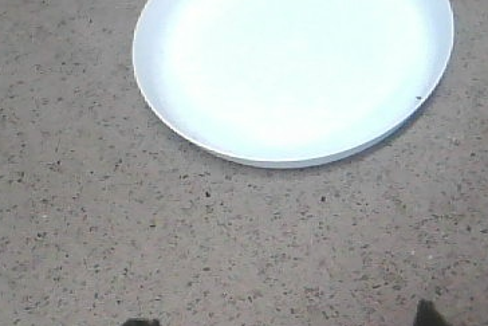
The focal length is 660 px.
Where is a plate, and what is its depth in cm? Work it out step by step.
Position in the image: (294, 42)
Edges: (133, 46), (451, 46)
Span in pixels = 451 - 133 = 318 px
Physical span ≈ 18.1 cm
Distance = focal length · physical span / span in pixels = 660 · 18.1 / 318 = 37.6 cm
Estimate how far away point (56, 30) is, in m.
0.42
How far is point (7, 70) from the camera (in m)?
0.41
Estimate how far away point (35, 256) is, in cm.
34.0
